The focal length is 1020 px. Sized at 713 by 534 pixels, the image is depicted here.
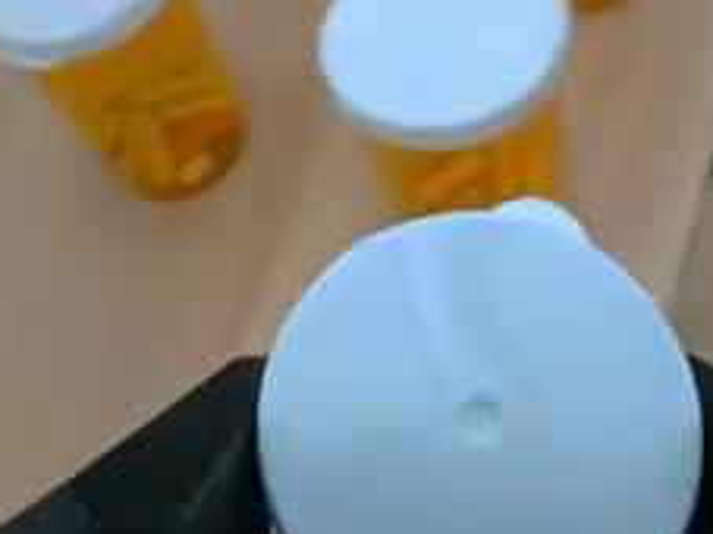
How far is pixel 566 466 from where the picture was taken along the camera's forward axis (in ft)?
0.282

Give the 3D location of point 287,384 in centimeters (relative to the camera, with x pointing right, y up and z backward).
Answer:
(-0.6, -1.0, -9.0)

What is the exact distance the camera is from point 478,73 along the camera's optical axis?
17.2 cm

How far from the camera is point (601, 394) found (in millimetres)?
88

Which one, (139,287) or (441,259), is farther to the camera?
(139,287)

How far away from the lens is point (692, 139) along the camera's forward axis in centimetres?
23.3

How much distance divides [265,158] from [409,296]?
17.0 centimetres

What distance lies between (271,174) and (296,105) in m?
0.022

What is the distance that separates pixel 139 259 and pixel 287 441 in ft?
0.555

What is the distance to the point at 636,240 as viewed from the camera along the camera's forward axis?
22.4cm

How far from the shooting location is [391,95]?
0.572 ft

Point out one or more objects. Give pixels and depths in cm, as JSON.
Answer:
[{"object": "cap", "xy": [478, 450], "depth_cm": 8.6}]

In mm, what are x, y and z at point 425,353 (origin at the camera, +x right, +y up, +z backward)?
(6, -7, -90)

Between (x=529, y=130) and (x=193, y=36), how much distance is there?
8.4 cm

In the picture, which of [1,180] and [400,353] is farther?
[1,180]

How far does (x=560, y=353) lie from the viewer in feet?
0.291

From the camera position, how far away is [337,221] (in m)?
0.243

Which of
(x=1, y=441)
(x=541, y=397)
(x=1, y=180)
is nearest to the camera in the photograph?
(x=541, y=397)
